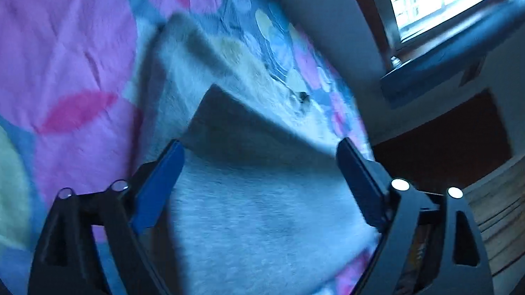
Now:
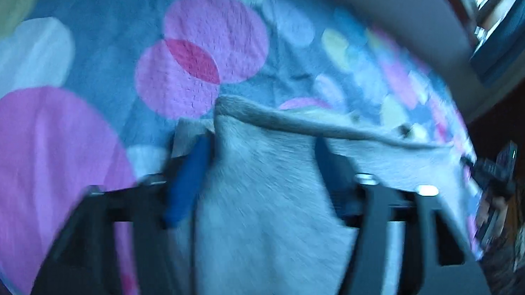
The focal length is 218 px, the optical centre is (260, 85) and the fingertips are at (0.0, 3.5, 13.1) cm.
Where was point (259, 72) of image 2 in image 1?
[212, 14]
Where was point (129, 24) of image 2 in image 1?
out of view
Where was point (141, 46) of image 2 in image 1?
out of view
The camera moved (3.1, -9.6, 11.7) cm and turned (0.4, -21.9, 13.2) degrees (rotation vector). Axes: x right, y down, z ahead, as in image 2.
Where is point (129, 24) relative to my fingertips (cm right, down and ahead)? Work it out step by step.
Match in image 1: out of view, so can't triangulate
Estimated depth ≈ 18.8 cm
Right of the camera ≈ -13.5 cm
Down from the camera ≈ -6.2 cm
From the fingertips = (right, down, depth) − fingertips = (-13.5, -6.2, 18.8) − (0.0, 3.5, 13.1) = (-13.5, -9.7, 5.7) cm
Between the fingers? no
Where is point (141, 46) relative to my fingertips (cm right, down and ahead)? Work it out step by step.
Match in image 1: out of view, so can't triangulate
Estimated depth ≈ 18.4 cm
Right of the camera ≈ -11.4 cm
Down from the camera ≈ -3.6 cm
From the fingertips = (right, down, depth) − fingertips = (-11.4, -3.6, 18.4) − (0.0, 3.5, 13.1) = (-11.4, -7.1, 5.3) cm
Between the fingers? no
